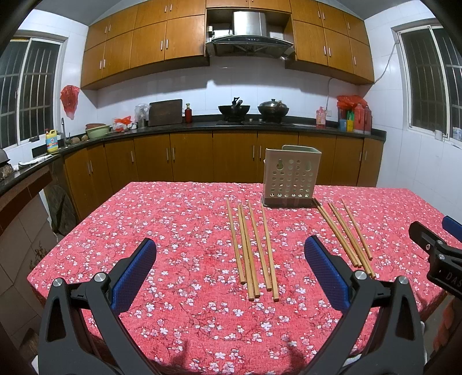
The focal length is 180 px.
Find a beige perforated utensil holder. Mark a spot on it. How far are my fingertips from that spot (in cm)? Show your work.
Where the fingertips would meet: pixel (230, 233), depth ≈ 13.1 cm
Beige perforated utensil holder: pixel (289, 181), depth ≈ 40.4 cm
Ahead = object depth − fingertip depth = 40.4 − 13.1 = 27.3 cm
Right of the fingertips ≈ 14.0 cm
Down from the fingertips ≈ -4.9 cm
Straight-line distance = √(ahead² + right² + down²) = √(27.3² + 14.0² + (-4.9)²) = 31.1 cm
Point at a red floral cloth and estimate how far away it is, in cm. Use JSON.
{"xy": [173, 231], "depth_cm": 33.6}
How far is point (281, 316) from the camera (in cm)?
17.0
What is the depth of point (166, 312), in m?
0.17
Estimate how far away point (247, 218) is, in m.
0.39
